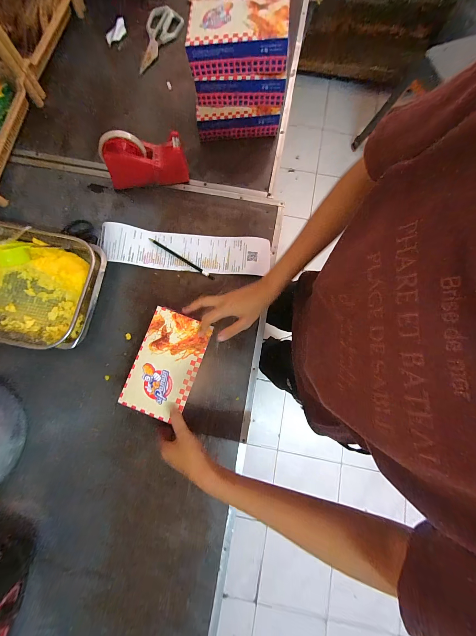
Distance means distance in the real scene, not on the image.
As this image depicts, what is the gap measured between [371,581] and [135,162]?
687mm

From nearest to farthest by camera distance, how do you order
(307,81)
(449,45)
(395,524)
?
(395,524), (449,45), (307,81)

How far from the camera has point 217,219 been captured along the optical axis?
52.2 centimetres

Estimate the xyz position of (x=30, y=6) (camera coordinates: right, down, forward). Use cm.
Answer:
(-51.5, -77.2, 54.4)

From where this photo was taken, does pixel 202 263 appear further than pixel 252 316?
Yes

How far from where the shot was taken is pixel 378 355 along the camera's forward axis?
221 mm

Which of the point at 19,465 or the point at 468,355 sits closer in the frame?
the point at 468,355

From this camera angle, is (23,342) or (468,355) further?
(23,342)

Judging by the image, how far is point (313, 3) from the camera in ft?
3.609

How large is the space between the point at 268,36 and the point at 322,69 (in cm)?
142.0

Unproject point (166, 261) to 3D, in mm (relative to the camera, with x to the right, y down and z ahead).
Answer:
(-150, -121, 508)

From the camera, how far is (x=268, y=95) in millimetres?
467

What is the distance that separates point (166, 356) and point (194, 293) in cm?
14.8

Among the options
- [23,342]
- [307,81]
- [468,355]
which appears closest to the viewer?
[468,355]

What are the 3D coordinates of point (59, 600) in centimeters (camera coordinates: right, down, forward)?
(-31.2, 48.4, 46.1)

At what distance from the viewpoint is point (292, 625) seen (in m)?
1.181

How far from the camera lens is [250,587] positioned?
1.167 meters

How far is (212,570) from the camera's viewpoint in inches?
17.54

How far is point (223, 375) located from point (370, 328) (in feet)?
1.041

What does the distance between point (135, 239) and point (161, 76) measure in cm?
43.8

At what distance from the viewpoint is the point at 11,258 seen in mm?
425

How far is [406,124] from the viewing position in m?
0.253

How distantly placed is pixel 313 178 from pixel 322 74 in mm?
612
